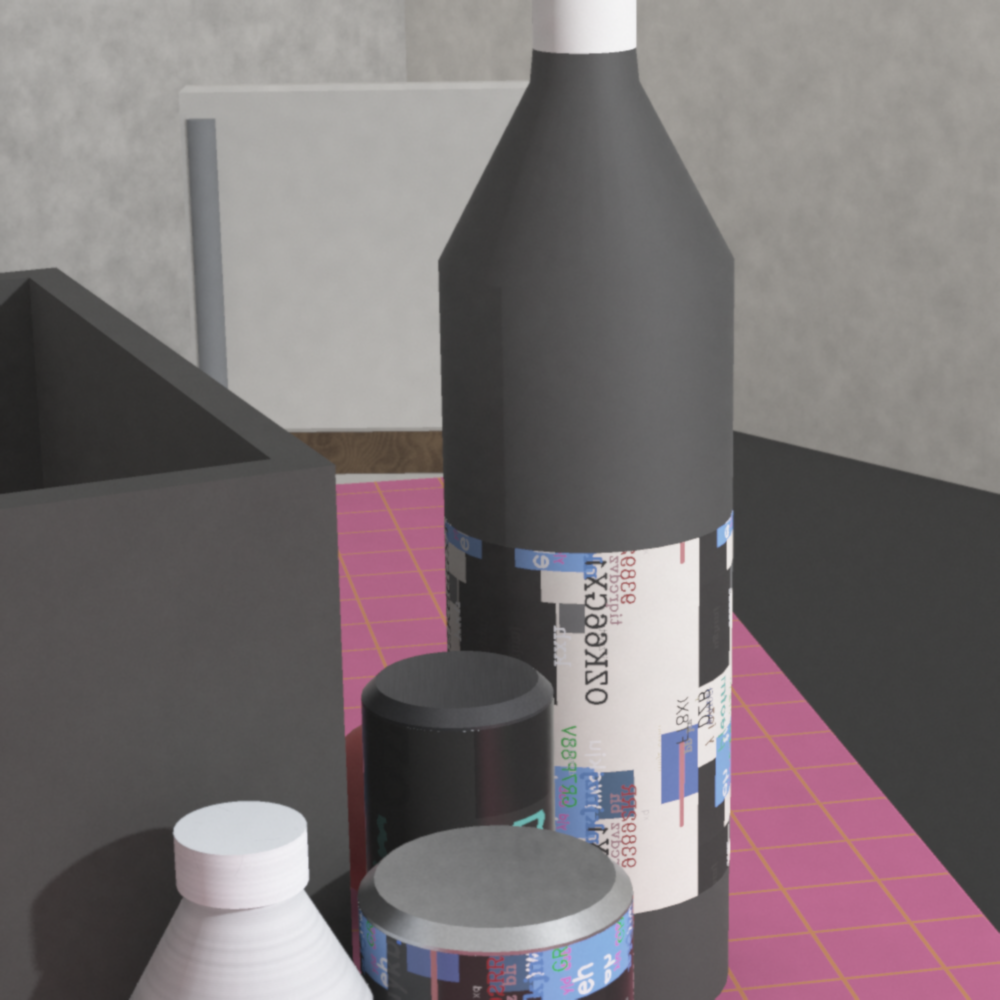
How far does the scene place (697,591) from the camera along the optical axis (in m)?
0.777

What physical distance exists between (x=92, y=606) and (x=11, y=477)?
0.254 meters

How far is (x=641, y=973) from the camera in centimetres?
80.1

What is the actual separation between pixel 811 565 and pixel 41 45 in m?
1.592

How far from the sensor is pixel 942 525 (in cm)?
397.0

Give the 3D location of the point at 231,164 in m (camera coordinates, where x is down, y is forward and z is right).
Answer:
(-0.323, 2.528, -0.258)

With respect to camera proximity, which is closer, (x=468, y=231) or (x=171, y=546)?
(x=171, y=546)

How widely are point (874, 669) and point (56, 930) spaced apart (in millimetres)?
2827

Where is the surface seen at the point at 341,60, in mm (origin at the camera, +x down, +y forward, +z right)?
(-807, 4824, -291)

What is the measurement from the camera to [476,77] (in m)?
4.800

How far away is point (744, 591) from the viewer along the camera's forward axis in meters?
3.689

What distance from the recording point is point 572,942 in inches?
23.75

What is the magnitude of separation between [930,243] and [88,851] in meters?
3.621

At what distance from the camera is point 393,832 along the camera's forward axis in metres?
0.714

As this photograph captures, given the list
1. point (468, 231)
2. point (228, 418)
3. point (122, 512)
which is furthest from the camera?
point (468, 231)

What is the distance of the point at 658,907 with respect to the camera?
0.797m

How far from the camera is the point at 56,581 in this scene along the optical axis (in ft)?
1.954

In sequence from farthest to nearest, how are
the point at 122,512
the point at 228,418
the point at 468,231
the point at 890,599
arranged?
1. the point at 890,599
2. the point at 468,231
3. the point at 228,418
4. the point at 122,512

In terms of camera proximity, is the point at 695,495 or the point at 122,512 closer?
the point at 122,512

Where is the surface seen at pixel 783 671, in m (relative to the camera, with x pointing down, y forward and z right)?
(0.221, 3.380, 0.365)

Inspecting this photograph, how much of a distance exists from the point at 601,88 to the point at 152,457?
0.166 meters

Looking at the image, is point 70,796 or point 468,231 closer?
point 70,796

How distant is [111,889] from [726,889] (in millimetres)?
263
